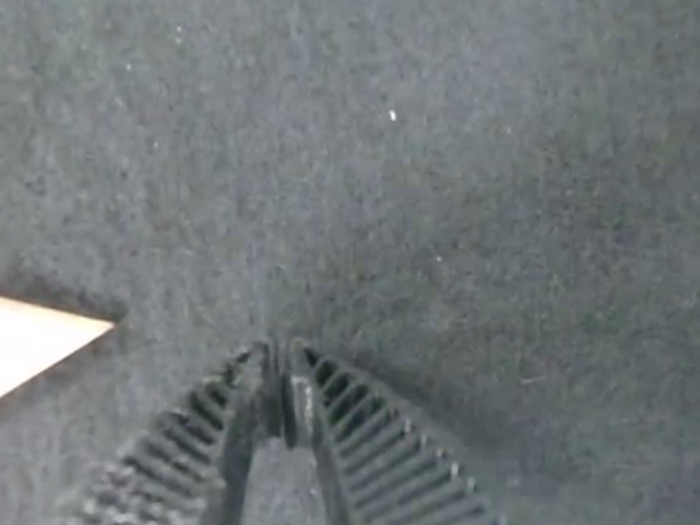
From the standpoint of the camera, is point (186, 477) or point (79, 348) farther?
point (79, 348)

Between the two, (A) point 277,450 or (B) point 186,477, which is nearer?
(B) point 186,477

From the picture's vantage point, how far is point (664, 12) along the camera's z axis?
12.9 cm

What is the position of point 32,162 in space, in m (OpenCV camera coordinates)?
(-0.061, -0.019, 0.131)

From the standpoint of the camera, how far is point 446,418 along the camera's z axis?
134 millimetres

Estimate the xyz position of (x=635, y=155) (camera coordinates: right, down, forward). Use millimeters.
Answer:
(53, -20, 131)

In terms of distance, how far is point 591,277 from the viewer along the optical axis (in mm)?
132

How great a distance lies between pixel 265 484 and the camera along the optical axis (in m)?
0.13

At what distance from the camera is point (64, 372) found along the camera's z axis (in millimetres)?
133

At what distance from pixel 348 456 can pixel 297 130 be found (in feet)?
0.21

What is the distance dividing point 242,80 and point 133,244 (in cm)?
3.8

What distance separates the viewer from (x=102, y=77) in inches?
5.11

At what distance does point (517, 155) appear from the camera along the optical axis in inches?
5.15

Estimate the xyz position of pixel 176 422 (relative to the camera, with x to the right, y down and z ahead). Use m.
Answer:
(-0.025, 0.023, 0.100)

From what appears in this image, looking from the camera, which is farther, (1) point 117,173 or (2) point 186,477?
(1) point 117,173

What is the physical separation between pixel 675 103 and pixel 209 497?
0.11 meters

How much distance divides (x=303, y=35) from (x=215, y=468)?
80 mm

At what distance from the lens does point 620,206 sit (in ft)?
0.43

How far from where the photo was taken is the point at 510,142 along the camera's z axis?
0.13 meters
